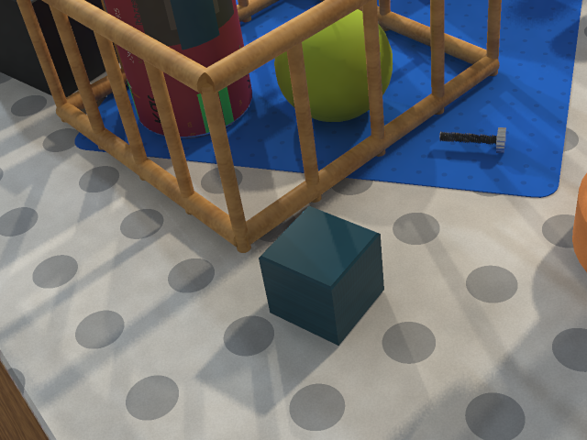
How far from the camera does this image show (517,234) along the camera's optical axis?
0.430m

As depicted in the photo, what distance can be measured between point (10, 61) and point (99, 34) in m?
0.183

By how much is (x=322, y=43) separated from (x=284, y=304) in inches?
6.21

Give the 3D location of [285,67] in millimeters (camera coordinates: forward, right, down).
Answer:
(484, -4, -87)

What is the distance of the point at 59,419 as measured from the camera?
1.246ft

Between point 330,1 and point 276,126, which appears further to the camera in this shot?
point 276,126

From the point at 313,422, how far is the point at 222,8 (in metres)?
0.239

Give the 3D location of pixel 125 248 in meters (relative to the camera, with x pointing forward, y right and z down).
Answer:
(0.457, -0.090, 0.015)

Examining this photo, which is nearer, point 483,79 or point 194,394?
point 194,394

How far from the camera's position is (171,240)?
1.499 ft

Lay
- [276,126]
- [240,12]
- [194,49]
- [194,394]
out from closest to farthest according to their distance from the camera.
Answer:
1. [194,394]
2. [194,49]
3. [276,126]
4. [240,12]

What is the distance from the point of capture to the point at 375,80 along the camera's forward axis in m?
0.452

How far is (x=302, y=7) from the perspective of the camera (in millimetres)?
622

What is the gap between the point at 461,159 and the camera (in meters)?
0.476

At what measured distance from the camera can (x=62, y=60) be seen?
0.558 m

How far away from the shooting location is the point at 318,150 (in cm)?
49.7

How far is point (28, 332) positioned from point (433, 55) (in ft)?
0.868
